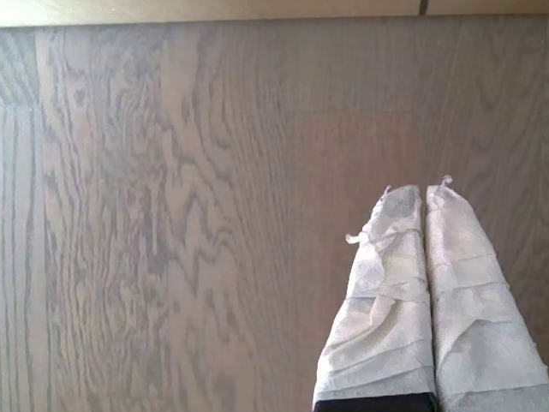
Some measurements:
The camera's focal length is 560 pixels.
(1) Is distance camera to point (147, 313) smaller than 93 centimeters?
a. Yes b. No
Solution: a
(2) I want to know how far point (71, 44) is from the camera.
a. 32.1 centimeters b. 59.7 centimeters c. 111.3 centimeters d. 207.4 centimeters
Solution: b
(3) Is the distance from the camera to point (70, 312) smaller than the distance from the camera to point (444, 47)?
a. No b. Yes
Solution: a
